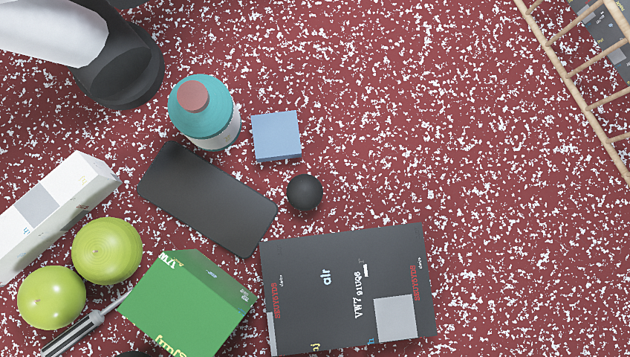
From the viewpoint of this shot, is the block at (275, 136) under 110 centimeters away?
yep
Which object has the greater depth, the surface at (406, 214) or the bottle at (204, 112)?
surface at (406, 214)
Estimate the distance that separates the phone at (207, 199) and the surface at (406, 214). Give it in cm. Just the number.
23.7
